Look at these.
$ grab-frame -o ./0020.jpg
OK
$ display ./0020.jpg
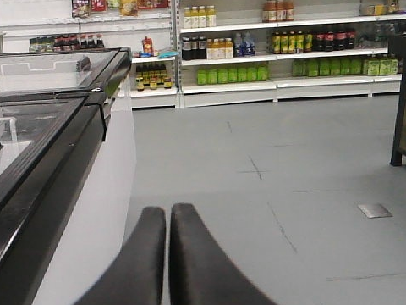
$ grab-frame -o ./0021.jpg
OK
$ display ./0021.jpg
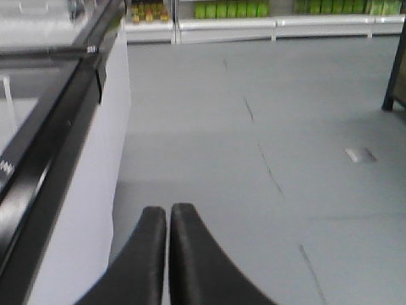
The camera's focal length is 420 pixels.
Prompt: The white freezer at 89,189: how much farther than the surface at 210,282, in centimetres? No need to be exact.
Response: 75

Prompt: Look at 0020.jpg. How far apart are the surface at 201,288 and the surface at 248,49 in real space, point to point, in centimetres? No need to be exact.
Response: 407

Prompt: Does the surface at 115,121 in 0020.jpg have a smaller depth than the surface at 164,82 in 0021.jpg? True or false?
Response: true

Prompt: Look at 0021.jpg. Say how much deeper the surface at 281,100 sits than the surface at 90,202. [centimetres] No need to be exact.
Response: 187

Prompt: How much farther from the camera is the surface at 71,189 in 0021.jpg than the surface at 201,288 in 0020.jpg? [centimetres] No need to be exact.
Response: 59

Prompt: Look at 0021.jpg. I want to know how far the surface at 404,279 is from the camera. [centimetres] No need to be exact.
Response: 147

